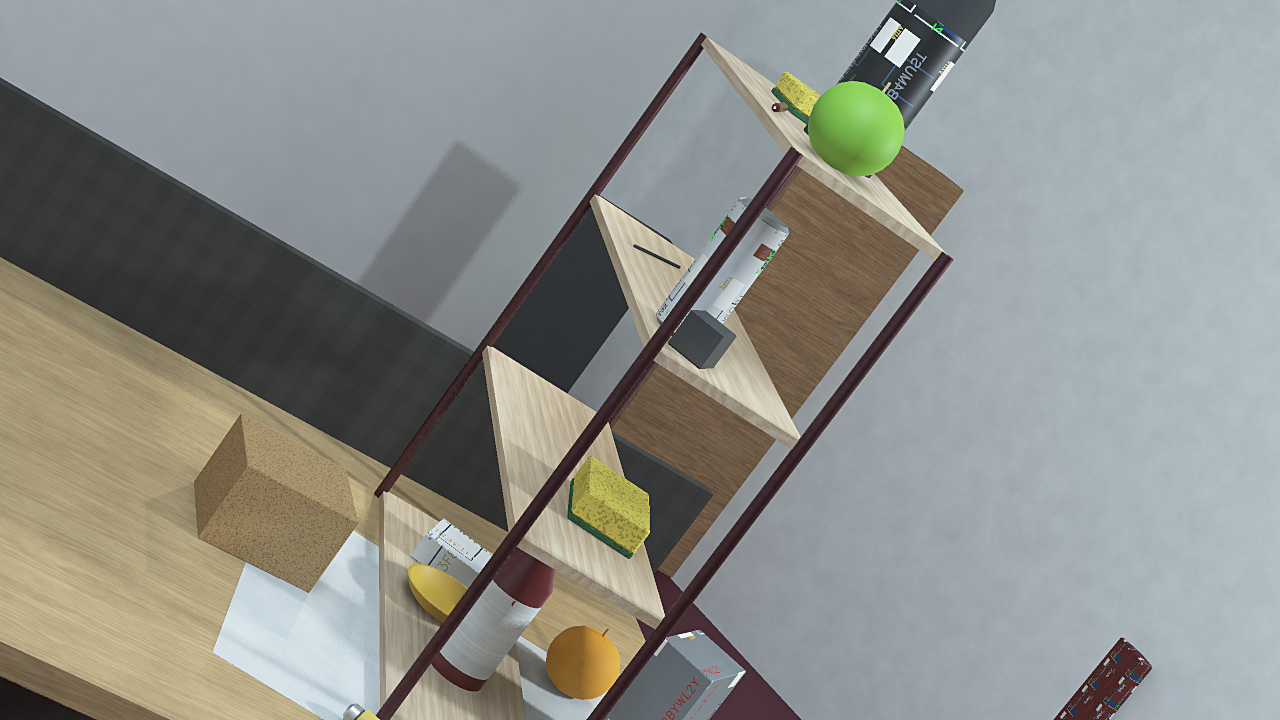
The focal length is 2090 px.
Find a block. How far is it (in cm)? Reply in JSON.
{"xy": [702, 339], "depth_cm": 178.0}
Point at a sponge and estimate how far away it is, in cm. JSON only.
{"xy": [609, 507], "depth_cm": 190.7}
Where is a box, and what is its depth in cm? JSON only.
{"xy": [274, 504], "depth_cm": 192.1}
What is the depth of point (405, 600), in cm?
206.9
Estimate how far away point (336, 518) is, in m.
1.94
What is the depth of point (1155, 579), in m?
4.70
